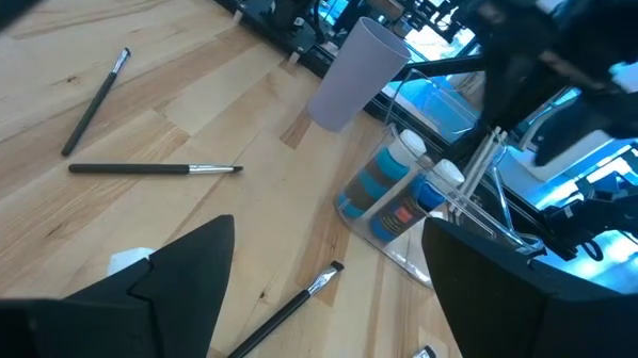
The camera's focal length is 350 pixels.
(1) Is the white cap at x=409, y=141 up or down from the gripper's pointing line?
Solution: down
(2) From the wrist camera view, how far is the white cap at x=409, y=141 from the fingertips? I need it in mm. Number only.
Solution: 215
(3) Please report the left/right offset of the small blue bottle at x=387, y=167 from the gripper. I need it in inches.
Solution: right: 2.7
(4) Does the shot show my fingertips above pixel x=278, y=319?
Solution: yes
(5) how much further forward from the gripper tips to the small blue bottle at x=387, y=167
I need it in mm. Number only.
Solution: 197
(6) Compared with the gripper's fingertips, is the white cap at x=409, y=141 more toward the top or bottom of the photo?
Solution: top
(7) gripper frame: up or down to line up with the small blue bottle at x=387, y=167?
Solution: down
